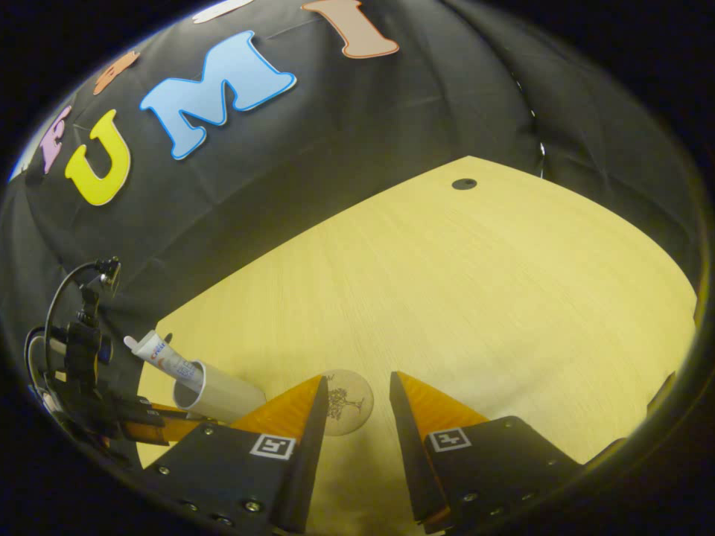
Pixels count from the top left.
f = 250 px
What's the camera depth reading for point <460, 109>? I need it in centimeters. No need to be exact. Number only. -> 45
Along the viewing direction, how far away is point <372, 202>? I need it in centimeters. No need to be exact. Number only. -> 56
Depth to point <493, 421>, please. I need it in centimeters. No need to be exact. Number only. -> 7
